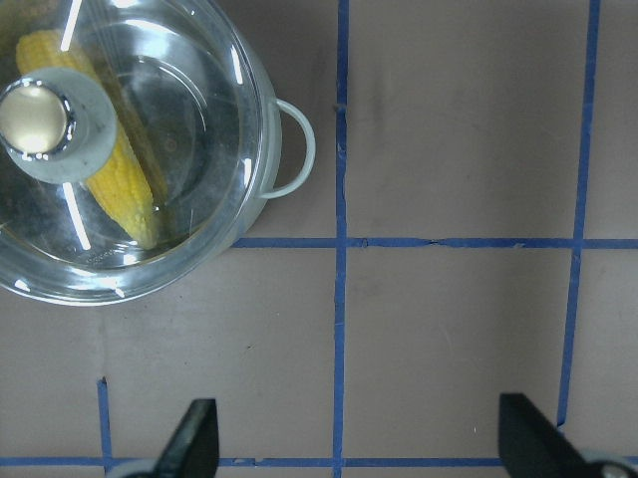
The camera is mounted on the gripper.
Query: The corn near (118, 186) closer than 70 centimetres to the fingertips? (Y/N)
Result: Y
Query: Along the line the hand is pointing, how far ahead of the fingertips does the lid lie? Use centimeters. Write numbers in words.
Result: Twenty-six centimetres
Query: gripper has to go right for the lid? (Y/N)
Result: N
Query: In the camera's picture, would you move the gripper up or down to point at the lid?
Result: Up
